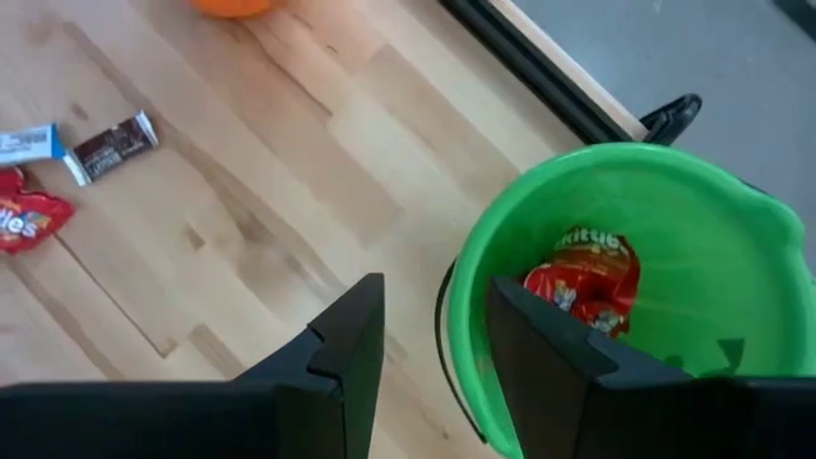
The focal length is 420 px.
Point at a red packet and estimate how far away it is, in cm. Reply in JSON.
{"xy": [588, 274], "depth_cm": 25.9}
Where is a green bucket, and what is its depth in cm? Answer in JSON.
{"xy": [695, 268], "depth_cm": 24.0}
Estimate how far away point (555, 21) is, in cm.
118.6
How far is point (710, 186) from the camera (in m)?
0.196
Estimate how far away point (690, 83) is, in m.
1.164
